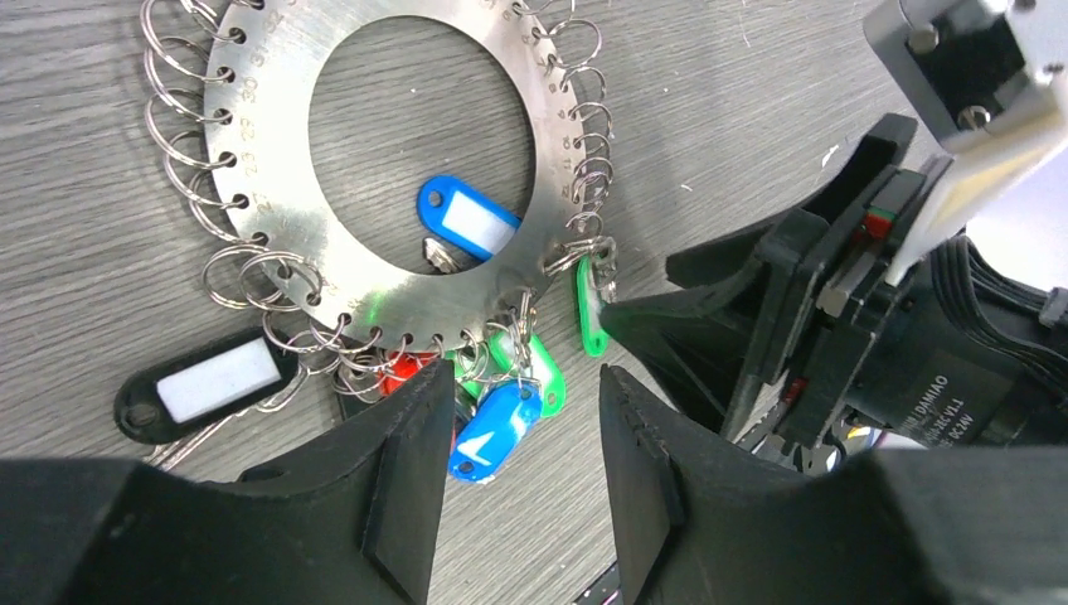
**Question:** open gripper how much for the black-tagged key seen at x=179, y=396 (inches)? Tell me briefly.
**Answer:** The black-tagged key seen at x=179, y=396 is roughly 0.8in across.

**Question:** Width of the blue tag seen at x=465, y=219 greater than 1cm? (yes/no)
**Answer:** yes

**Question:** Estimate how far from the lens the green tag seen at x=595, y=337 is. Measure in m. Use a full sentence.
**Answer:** The range from the camera to the green tag seen at x=595, y=337 is 0.248m.

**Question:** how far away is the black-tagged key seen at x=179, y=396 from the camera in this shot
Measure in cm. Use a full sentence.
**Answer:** Along the camera's viewing axis, the black-tagged key seen at x=179, y=396 is 15.1cm out.

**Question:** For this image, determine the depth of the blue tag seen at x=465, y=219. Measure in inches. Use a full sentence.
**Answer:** Relative to the camera, the blue tag seen at x=465, y=219 sits at a depth of 7.9in.

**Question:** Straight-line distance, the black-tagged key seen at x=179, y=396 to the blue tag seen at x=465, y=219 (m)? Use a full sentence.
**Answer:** The straight-line distance between the black-tagged key seen at x=179, y=396 and the blue tag seen at x=465, y=219 is 0.105m.

